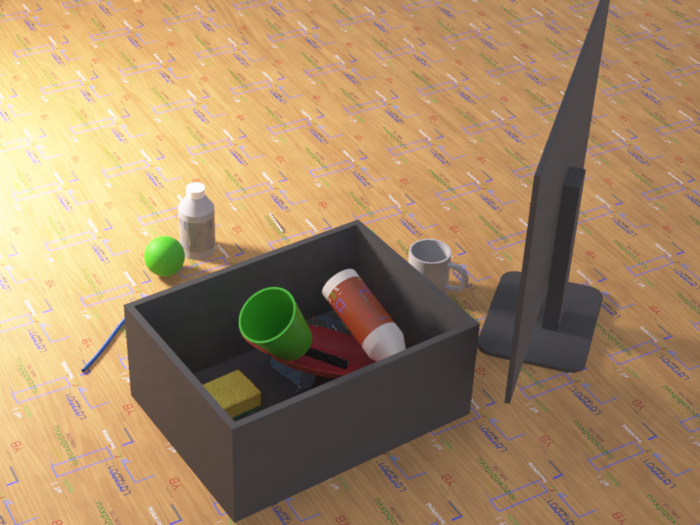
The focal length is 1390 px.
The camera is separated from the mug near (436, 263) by 221 cm.
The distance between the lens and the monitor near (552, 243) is 208 cm.
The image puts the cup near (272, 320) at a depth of 196 cm.
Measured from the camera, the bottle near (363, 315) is 199 cm away.
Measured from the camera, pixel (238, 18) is 304 cm away.
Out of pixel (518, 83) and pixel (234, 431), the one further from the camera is pixel (518, 83).
